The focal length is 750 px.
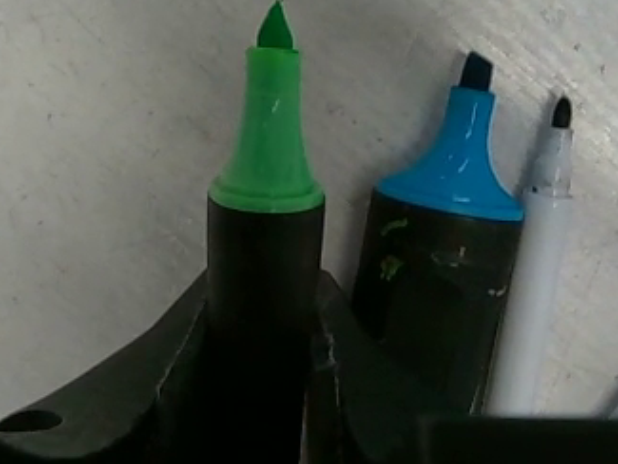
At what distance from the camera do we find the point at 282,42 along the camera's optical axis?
113 millimetres

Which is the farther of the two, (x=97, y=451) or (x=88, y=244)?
(x=88, y=244)

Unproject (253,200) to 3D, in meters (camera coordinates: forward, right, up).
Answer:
(0.110, -0.008, 0.005)

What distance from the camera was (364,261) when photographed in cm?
13.9

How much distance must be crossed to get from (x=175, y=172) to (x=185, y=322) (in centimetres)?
4.4

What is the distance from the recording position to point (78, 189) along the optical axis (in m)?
0.150

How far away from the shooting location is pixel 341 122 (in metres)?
0.143

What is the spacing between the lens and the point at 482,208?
0.422 feet

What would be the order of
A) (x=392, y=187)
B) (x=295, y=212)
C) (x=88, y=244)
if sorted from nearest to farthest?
(x=295, y=212)
(x=392, y=187)
(x=88, y=244)

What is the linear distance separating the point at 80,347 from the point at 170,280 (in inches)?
0.99

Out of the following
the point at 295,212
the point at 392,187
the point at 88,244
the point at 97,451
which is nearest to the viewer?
the point at 97,451

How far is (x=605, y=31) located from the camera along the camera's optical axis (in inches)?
5.31

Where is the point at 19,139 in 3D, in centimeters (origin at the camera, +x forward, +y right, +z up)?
(14.9, -5.9, 1.9)

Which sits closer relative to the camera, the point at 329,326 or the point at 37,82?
the point at 329,326

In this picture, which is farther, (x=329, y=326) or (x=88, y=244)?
(x=88, y=244)

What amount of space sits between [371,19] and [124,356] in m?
0.077

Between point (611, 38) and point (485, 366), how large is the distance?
0.212 ft

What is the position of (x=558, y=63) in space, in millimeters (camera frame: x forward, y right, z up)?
(137, 46, 31)

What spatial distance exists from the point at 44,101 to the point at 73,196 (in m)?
0.020

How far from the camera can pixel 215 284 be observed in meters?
0.116

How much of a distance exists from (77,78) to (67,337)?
2.14 inches

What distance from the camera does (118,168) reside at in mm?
149

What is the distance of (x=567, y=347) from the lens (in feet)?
0.490
